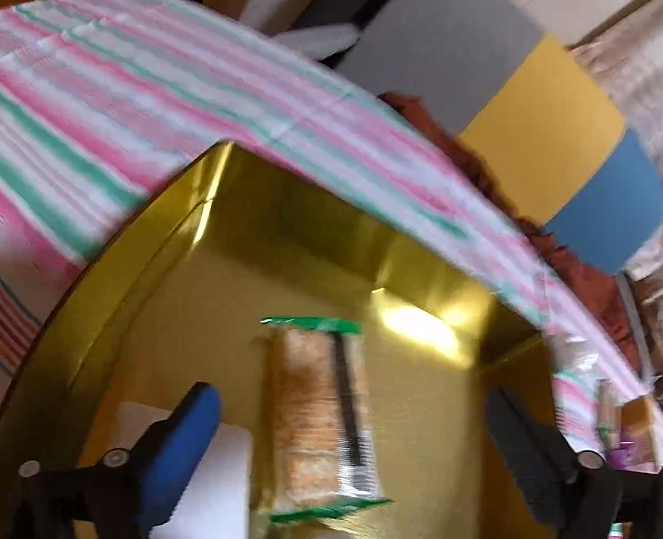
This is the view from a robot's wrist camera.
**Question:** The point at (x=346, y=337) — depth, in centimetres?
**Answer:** 18.7 cm.

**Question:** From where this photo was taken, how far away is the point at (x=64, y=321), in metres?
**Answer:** 0.097 m.

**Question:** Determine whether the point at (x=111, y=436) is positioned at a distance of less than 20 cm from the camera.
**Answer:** Yes.

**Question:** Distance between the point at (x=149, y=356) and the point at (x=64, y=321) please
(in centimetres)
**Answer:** 5.5 cm.

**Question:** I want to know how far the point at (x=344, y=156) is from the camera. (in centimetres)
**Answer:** 32.0 cm.

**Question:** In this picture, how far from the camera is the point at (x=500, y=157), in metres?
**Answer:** 0.835 m.

